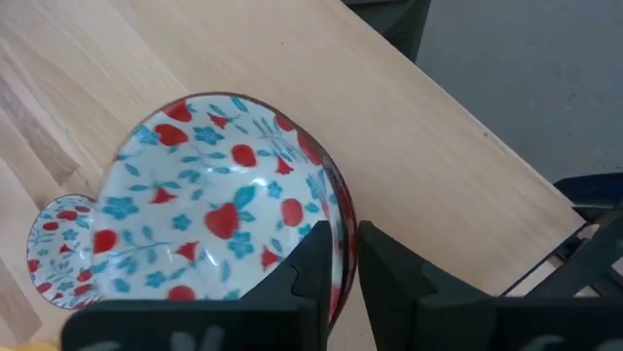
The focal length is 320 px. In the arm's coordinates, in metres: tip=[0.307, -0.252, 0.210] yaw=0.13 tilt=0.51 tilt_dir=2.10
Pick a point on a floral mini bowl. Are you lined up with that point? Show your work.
Floral mini bowl: pixel (59, 256)
Going straight down, the gripper lands at: (358, 223)
Gap right in the picture ≈ -0.350 m
Gap up in the picture ≈ -0.047 m
Picture right, in the arm's axes = (cos(yaw), sin(yaw)) = (cos(0.13), sin(0.13)) = (0.992, 0.130)
Picture up, in the arm's axes = (-sin(yaw), cos(yaw)) = (-0.130, 0.992)
Move = gap right · picture right + gap up · picture up = -0.350 · (0.992, 0.130) + (-0.047) · (-0.130, 0.992) = (-0.341, -0.092) m
New position = tip + move = (0.307, -0.252) + (-0.341, -0.092) = (-0.034, -0.344) m
Length of the move = √((-0.341)² + (-0.092)²) = 0.353 m
Lined up (within 0.02 m)? 0.353 ≥ 0.02, so no
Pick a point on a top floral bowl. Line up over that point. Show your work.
Top floral bowl: pixel (224, 183)
Going straight down, the gripper lands at: (358, 223)
Gap right in the picture ≈ -0.070 m
Gap up in the picture ≈ 0.021 m
Picture right, in the arm's axes = (cos(yaw), sin(yaw)) = (cos(0.13), sin(0.13)) = (0.992, 0.130)
Picture up, in the arm's axes = (-sin(yaw), cos(yaw)) = (-0.130, 0.992)
Move = gap right · picture right + gap up · picture up = -0.070 · (0.992, 0.130) + 0.021 · (-0.130, 0.992) = (-0.072, 0.012) m
New position = tip + move = (0.307, -0.252) + (-0.072, 0.012) = (0.235, -0.240) m
Length of the move = √((-0.072)² + 0.012²) = 0.073 m
Lined up before moving (within 0.02 m)? 0.073 ≥ 0.02, so no
